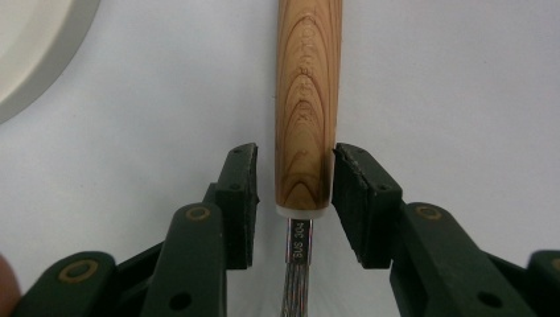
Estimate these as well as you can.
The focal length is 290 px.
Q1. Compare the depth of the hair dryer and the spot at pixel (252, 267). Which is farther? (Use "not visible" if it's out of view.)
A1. not visible

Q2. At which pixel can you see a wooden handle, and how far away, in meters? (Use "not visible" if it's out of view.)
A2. (307, 99), 0.10 m

